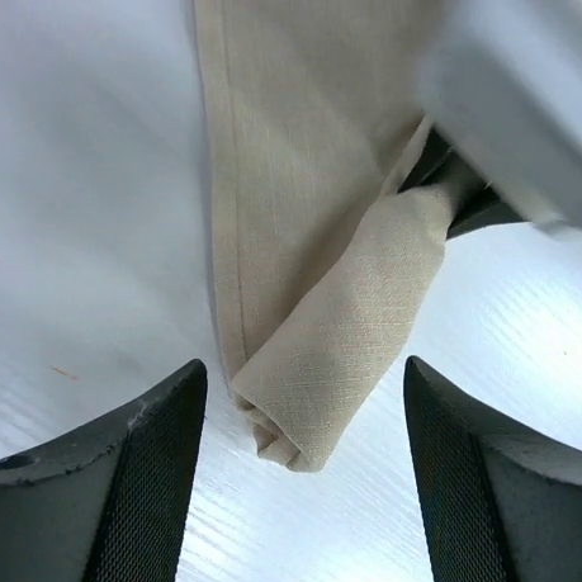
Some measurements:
remaining stroke from fingertips to the tan cloth napkin near (306, 311):
3.9 cm
